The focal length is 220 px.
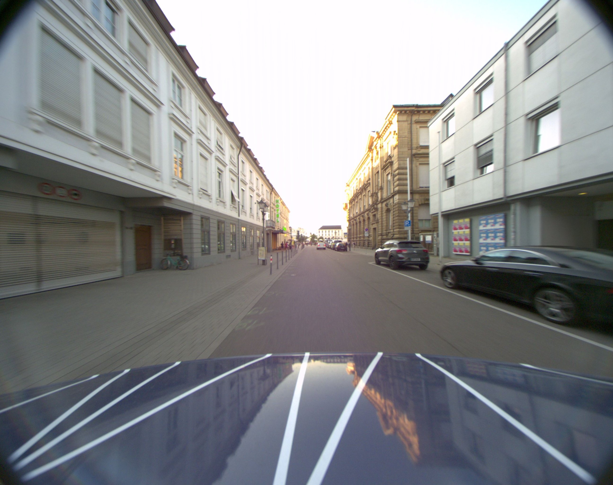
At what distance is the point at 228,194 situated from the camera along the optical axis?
17985 millimetres

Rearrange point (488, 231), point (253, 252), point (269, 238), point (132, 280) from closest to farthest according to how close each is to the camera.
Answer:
point (132, 280) → point (488, 231) → point (253, 252) → point (269, 238)

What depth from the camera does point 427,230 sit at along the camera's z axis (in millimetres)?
25898

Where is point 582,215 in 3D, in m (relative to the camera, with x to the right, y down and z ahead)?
(13.36, -1.45, 10.48)

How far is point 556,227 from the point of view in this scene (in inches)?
410

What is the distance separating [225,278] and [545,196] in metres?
15.5

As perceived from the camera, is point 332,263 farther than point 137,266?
Yes

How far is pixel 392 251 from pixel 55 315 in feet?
40.2

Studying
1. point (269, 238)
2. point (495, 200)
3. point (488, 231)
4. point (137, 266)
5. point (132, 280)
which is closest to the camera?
point (132, 280)

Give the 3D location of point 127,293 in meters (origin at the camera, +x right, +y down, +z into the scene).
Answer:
(-6.08, 1.64, 7.26)

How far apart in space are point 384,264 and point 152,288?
1117 cm

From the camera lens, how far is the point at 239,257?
66.7ft

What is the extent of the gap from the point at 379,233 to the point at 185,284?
28820 millimetres

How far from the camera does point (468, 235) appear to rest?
49.5ft

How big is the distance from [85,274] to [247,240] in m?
15.0

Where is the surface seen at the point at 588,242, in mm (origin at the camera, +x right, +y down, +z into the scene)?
(13594, -115, 10420)

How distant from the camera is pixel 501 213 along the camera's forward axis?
12575 millimetres

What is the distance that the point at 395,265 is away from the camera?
10.8 metres

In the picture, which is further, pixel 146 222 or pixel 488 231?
pixel 488 231

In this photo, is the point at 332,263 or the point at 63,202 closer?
the point at 63,202

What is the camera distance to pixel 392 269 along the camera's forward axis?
36.4 ft

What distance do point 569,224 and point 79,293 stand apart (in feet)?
67.9

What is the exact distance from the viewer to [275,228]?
118ft
